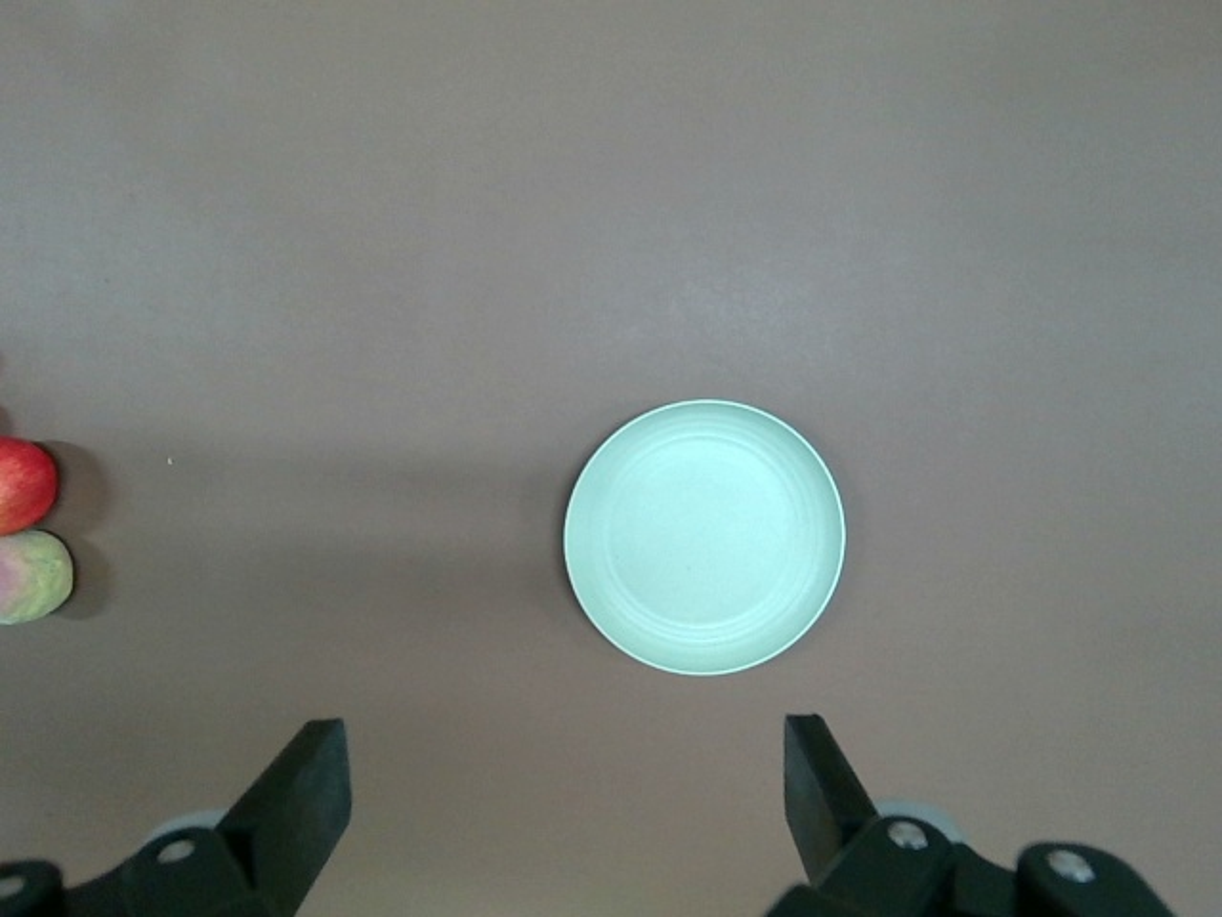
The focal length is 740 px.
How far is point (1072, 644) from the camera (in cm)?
62.1
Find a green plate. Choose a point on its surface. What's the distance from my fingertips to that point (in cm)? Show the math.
Where the fingertips would meet: pixel (567, 730), depth ≈ 16.4 cm
Green plate: pixel (707, 514), depth ≈ 60.5 cm
Forward = object depth − fingertip depth = 60.5 − 16.4 = 44.1 cm
Right of the fingertips ≈ 8.6 cm
Down from the fingertips ≈ -1.6 cm
Total distance = √(forward² + right² + down²) = √(44.1² + 8.6² + (-1.6)²) = 45.0 cm
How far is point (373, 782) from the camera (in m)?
0.642
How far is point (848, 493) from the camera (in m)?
0.608
